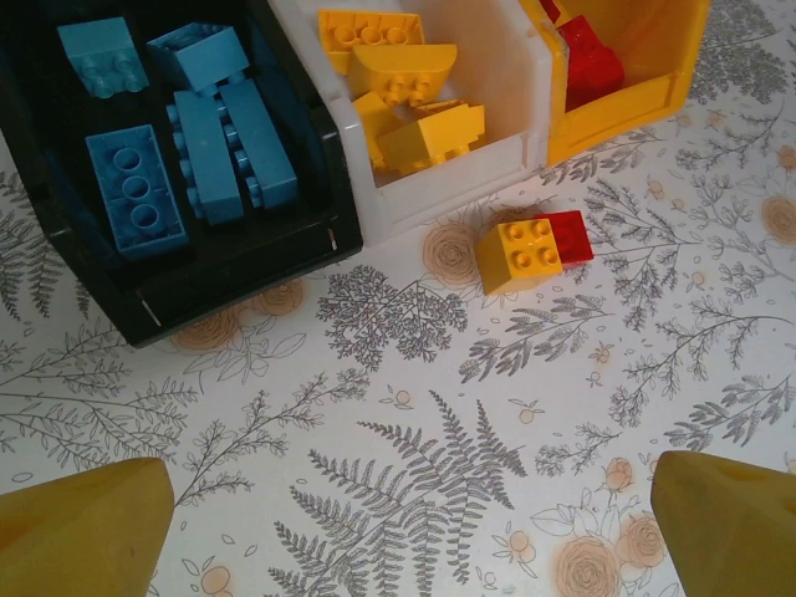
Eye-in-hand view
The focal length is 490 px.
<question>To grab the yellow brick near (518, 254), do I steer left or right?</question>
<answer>right</answer>
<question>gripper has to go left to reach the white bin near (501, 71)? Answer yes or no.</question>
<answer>no</answer>
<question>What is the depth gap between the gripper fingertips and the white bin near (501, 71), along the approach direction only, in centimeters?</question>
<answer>about 22.8 cm</answer>
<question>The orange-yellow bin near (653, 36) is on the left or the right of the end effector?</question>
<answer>right</answer>
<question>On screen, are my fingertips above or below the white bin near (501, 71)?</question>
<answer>below</answer>
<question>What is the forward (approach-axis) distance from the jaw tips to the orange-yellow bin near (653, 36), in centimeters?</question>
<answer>about 28.4 cm</answer>
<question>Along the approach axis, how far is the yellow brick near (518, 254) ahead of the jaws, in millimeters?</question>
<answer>about 172 mm</answer>
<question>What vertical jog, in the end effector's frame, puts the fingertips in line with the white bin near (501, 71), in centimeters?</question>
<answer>up: 6.9 cm</answer>
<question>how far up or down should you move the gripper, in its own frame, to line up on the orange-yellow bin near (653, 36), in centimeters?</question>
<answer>up: 8.9 cm</answer>
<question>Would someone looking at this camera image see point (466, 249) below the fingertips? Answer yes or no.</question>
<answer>no</answer>
